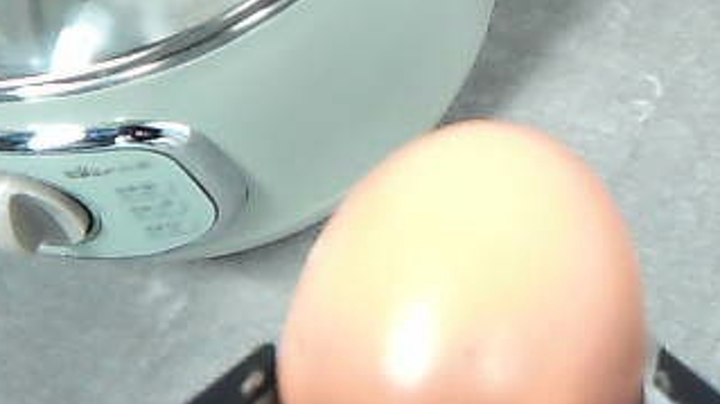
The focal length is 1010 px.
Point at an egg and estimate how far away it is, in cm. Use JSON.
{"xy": [463, 344], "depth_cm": 10.2}
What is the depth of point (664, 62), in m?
0.415
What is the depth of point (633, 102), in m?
0.408
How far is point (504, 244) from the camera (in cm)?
10.8
